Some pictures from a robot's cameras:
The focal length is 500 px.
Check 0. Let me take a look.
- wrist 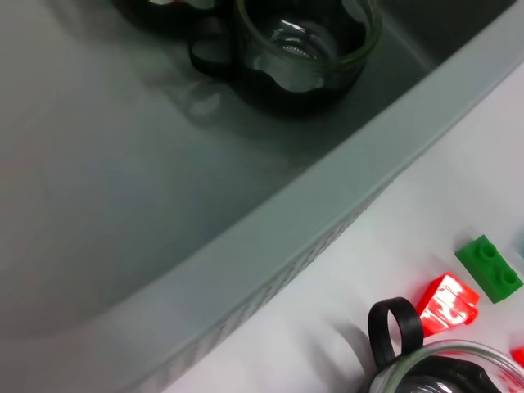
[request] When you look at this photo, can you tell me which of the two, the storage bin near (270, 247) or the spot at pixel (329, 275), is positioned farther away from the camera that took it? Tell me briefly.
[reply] The spot at pixel (329, 275) is more distant.
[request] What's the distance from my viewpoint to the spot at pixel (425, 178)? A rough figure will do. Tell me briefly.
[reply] Around 279 mm.
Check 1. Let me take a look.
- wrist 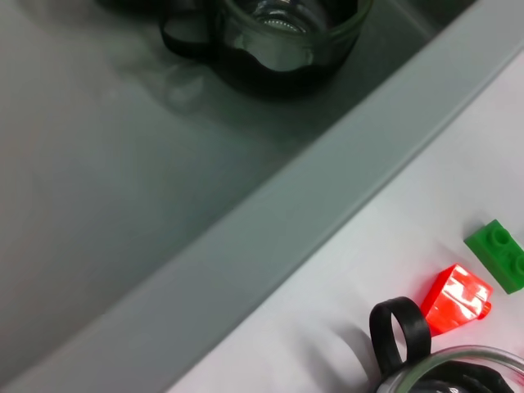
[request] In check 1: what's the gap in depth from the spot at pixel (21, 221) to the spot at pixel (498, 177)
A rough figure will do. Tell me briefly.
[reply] The spot at pixel (498, 177) is farther by 42 mm.
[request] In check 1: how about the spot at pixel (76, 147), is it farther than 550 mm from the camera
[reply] no
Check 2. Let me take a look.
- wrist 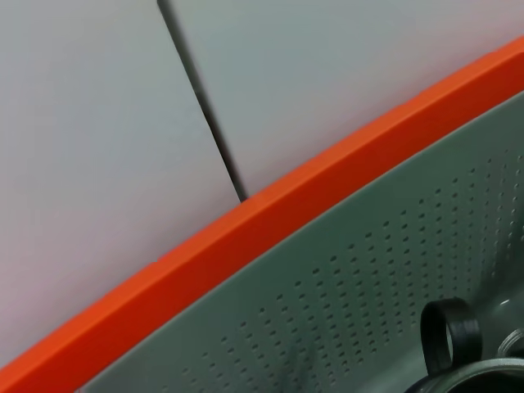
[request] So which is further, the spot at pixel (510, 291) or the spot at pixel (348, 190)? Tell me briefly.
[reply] The spot at pixel (510, 291) is deeper.
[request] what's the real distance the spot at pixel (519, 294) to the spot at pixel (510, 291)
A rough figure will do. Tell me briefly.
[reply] They're about 7 mm apart.
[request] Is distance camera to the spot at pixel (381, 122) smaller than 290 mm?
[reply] yes
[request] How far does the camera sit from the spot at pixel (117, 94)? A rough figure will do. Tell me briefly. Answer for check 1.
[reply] Looks like 244 mm.
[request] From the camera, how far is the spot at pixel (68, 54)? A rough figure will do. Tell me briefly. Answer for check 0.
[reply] It's 273 mm away.
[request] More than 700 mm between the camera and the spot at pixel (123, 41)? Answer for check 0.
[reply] no
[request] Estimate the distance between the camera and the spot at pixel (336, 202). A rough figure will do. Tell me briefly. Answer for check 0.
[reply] 84 mm or so.
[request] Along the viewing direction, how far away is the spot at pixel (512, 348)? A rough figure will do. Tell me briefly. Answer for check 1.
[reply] 220 mm.
